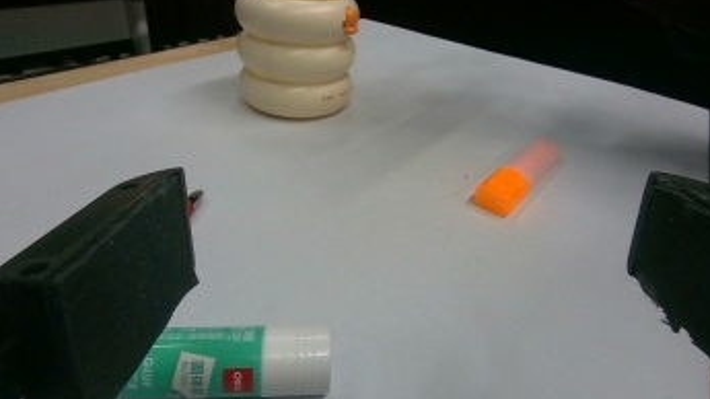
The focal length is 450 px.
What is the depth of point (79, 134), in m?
0.332
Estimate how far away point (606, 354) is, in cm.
20.7
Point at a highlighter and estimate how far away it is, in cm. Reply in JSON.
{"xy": [517, 177], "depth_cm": 30.9}
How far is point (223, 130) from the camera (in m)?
0.359
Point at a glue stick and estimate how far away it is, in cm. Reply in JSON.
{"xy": [231, 360], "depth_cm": 16.0}
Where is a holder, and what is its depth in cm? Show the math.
Pixel: (297, 50)
Endpoints: (237, 50), (355, 50)
Apparent span = 355 − 237 = 118 px
Physical span ≈ 9.9 cm
Distance from the camera = focal length × physical span ÷ apparent span = 450 × 9.9 ÷ 118 = 37.8 cm
